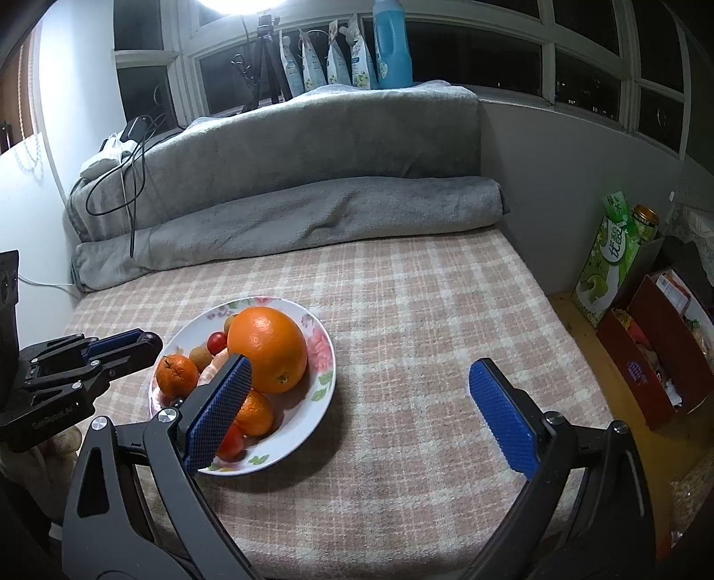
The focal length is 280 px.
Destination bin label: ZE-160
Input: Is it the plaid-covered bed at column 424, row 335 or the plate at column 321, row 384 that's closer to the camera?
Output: plate
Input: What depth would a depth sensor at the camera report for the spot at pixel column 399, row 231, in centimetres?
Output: 36.8
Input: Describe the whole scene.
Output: A black gripper with blue pads reaches over a surface covered in a checked cloth, where a floral plate of fruit sits on the left. Behind it is a rolled grey cover in front of dark windows, with pouches, a bottle and a tripod on the ledge. On the right, boxes of assorted items stand on the floor.
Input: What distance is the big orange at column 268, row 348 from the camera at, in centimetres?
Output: 17.9
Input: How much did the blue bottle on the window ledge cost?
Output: Can't tell from the photo.
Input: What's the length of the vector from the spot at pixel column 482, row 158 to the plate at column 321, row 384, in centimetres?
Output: 37.7
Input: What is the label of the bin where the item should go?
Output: ZE-160
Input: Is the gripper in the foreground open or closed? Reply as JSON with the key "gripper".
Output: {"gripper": "open"}
